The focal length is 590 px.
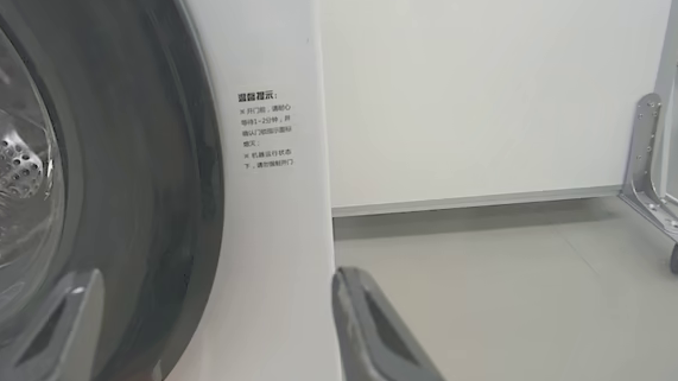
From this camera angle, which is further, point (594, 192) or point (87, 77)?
point (594, 192)

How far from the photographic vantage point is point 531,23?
1017 millimetres

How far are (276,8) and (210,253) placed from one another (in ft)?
0.47

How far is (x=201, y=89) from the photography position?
0.31 metres

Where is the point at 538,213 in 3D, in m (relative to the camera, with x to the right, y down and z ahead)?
(0.405, 0.051, 1.293)

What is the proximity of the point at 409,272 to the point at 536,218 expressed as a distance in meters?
0.33

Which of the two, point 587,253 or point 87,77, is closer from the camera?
point 87,77

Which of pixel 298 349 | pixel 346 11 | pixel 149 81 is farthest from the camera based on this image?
pixel 346 11

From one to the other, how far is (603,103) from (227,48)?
90.2 centimetres

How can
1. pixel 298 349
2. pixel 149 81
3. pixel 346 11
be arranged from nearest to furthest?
pixel 149 81, pixel 298 349, pixel 346 11

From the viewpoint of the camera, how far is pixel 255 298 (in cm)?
40.5

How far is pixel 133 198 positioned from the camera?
33.7cm

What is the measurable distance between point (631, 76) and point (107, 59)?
38.18 inches

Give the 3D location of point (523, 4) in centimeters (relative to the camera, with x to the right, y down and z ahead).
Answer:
(27.7, -28.4, 100.6)

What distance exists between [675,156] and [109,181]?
1486mm

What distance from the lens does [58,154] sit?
341 mm

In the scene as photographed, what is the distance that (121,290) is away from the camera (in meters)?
0.36

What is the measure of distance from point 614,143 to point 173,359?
3.171ft

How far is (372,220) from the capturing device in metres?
1.30

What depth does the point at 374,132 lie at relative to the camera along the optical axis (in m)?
1.09

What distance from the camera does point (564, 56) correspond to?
1.04 m

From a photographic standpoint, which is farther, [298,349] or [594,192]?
[594,192]

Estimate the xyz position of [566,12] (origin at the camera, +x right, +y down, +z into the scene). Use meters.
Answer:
(0.346, -0.271, 1.015)
